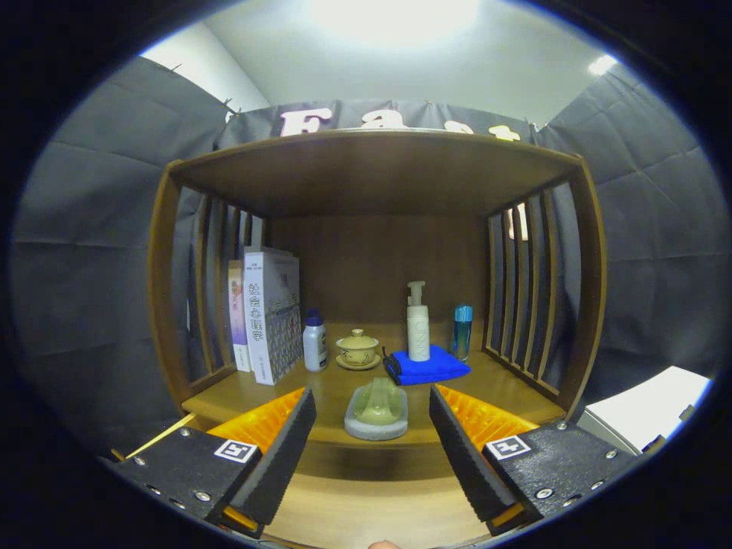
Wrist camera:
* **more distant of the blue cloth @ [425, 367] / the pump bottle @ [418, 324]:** The pump bottle.
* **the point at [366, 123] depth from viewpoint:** 106.8 cm.
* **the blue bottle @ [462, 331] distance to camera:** 44.8 cm.
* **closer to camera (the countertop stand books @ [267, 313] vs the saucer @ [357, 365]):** The countertop stand books.
